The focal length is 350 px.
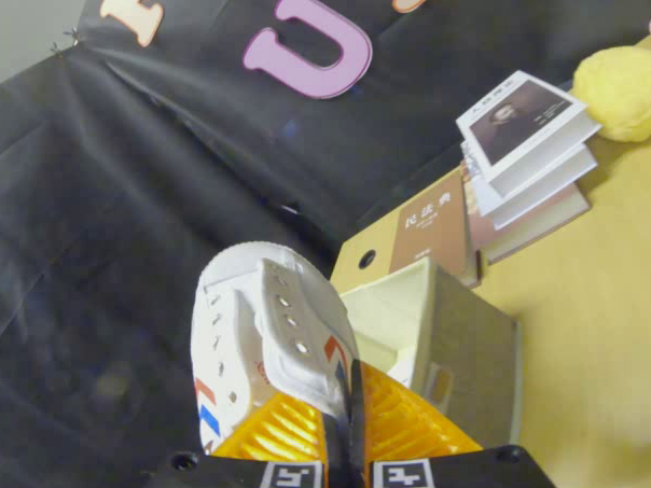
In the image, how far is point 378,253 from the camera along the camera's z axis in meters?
0.798

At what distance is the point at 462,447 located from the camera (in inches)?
3.11

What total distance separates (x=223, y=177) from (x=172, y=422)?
779mm

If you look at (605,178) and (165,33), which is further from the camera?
(165,33)

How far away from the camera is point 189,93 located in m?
0.955

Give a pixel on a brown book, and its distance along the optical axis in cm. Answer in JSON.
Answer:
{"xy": [430, 231], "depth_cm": 57.8}

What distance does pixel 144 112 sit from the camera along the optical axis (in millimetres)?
944

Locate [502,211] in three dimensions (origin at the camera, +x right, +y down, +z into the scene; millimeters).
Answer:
(230, -46, 418)

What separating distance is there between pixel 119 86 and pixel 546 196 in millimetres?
1243

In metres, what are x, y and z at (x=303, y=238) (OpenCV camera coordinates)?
(-0.067, -0.018, 1.070)

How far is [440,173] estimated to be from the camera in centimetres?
90.1

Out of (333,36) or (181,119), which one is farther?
(181,119)

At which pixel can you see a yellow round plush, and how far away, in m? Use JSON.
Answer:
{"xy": [627, 94], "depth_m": 0.272}

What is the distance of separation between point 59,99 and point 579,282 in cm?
137.2

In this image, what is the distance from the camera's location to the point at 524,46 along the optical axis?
0.585 m

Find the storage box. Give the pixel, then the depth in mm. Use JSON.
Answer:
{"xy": [452, 333], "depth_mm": 249}

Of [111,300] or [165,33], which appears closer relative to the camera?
[111,300]

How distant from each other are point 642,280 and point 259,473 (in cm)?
37.4

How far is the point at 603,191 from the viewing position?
0.348 meters

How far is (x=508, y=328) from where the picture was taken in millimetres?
317

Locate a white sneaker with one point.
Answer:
(263, 333)
